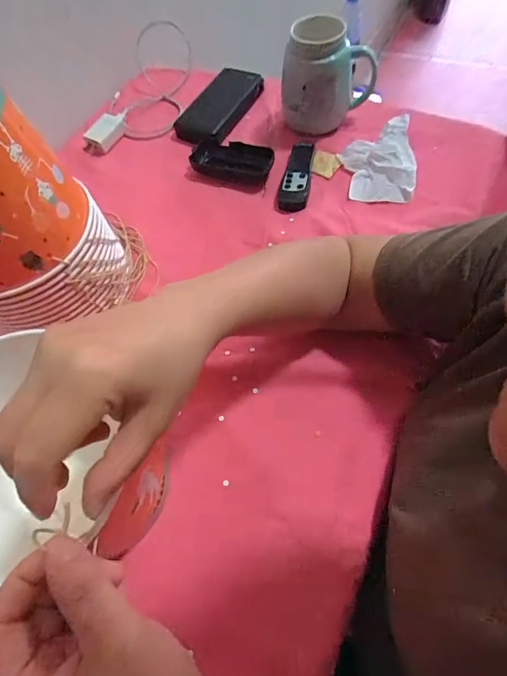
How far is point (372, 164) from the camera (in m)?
0.47
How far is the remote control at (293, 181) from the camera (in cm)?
49.7
